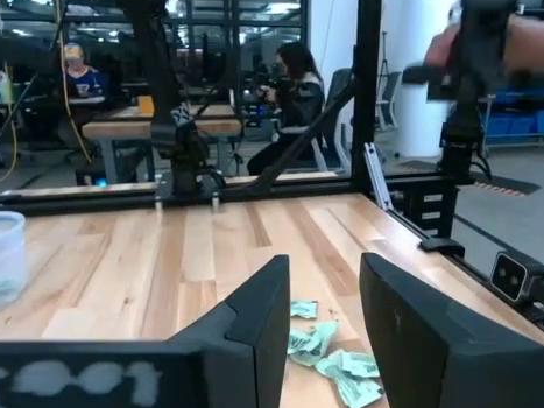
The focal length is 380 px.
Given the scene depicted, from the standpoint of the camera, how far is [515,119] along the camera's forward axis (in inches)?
174.27

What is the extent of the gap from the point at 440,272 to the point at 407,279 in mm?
458

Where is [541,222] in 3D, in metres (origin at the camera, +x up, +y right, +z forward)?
(-0.139, 2.068, 2.757)

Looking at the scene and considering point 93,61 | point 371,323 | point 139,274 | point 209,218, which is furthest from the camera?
point 93,61

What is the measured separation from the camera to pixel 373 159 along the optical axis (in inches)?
30.05

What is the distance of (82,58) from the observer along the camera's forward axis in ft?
10.40

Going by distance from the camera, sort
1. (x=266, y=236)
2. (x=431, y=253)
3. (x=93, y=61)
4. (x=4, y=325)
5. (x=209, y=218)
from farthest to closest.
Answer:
1. (x=93, y=61)
2. (x=209, y=218)
3. (x=266, y=236)
4. (x=431, y=253)
5. (x=4, y=325)

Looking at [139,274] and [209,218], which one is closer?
[139,274]

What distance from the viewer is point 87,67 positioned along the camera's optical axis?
3.23 meters

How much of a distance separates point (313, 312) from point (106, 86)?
3.35 m

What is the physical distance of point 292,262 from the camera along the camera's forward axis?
526 millimetres

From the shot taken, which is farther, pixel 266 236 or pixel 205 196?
pixel 205 196

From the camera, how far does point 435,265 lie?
51.0 centimetres

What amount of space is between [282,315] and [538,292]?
423 mm

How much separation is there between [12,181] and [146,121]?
6.882ft

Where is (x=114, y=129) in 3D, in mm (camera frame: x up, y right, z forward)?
(368, -779, 1919)

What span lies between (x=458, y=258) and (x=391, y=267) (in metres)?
0.49

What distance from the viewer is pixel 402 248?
56.0 centimetres

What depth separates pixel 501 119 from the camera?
14.506 feet

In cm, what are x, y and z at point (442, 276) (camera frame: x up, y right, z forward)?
(-9.5, 22.3, 47.9)

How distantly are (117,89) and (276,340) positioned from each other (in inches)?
140.50

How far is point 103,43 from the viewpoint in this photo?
3.52 meters

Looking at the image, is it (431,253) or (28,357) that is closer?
(28,357)
